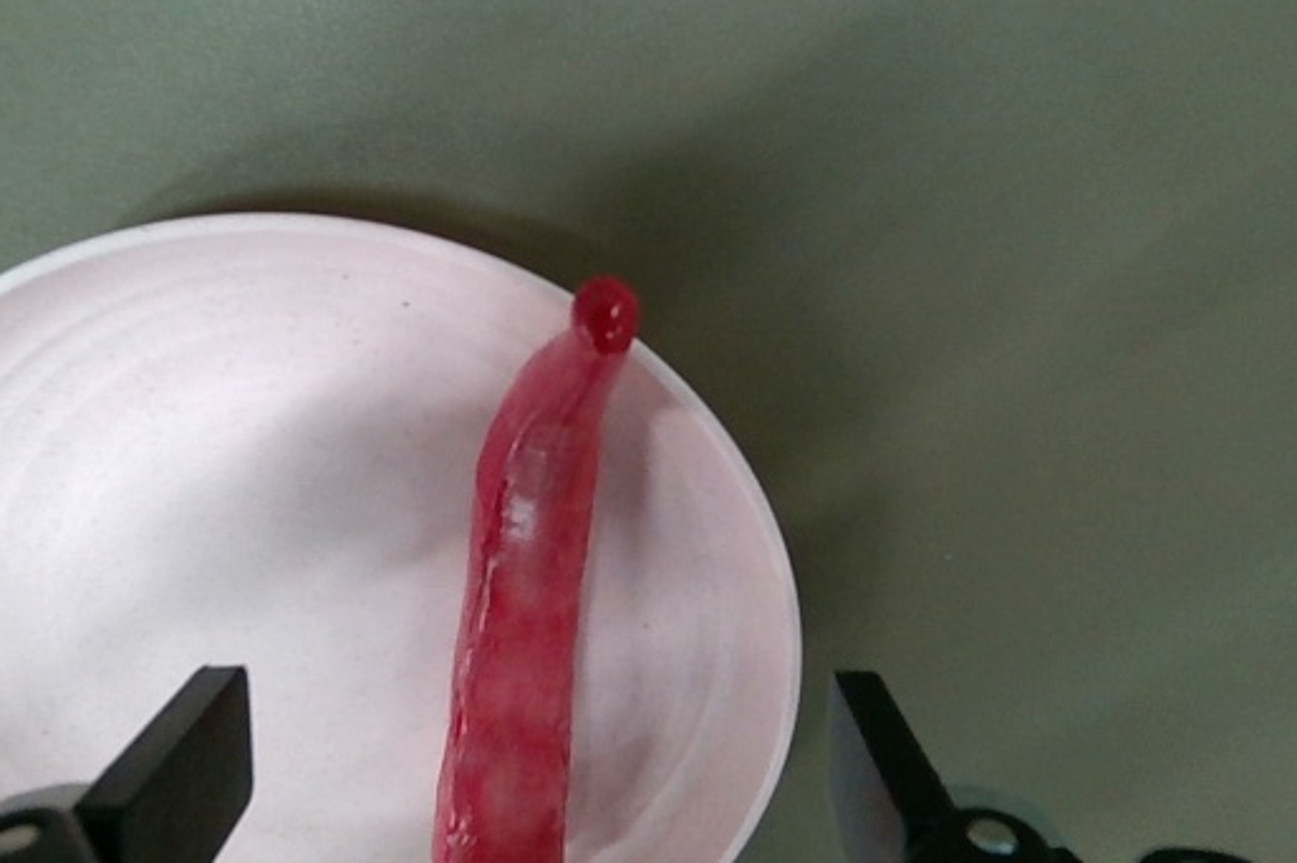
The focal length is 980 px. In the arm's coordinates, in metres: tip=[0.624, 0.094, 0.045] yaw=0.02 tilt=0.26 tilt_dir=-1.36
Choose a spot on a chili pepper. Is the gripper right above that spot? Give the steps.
Chili pepper: pixel (523, 639)
Going straight down, the gripper lands at: (545, 598)
Offset right in the picture ≈ -0.004 m
Offset up in the picture ≈ -0.010 m
Picture right, in the arm's axes = (cos(yaw), sin(yaw)) = (cos(0.02), sin(0.02)) = (1.000, 0.020)
Picture up, in the arm's axes = (-sin(yaw), cos(yaw)) = (-0.020, 1.000)
Move = offset right × picture right + offset up × picture up = -0.004 × (1.000, 0.020) + (-0.010) × (-0.020, 1.000) = (-0.004, -0.010) m
Target = tip + move = (0.624, 0.094) + (-0.004, -0.010) = (0.620, 0.084) m
Distance to move = √((-0.004)² + (-0.010)²) = 0.011 m
Lined up (within 0.02 m)? 0.011 < 0.02, so yes
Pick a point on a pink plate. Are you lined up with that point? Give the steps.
Pink plate: pixel (119, 513)
Going straight down, the gripper lands at: (545, 598)
Offset right in the picture ≈ -0.086 m
Offset up in the picture ≈ 0.013 m
Picture right, in the arm's axes = (cos(yaw), sin(yaw)) = (cos(0.02), sin(0.02)) = (1.000, 0.020)
Picture up, in the arm's axes = (-sin(yaw), cos(yaw)) = (-0.020, 1.000)
Move = offset right × picture right + offset up × picture up = -0.086 × (1.000, 0.020) + 0.013 × (-0.020, 1.000) = (-0.086, 0.011) m
Target = tip + move = (0.624, 0.094) + (-0.086, 0.011) = (0.538, 0.105) m
Distance to move = √((-0.086)² + 0.011²) = 0.087 m
Lined up (within 0.02 m)? 0.087 ≥ 0.02, so no
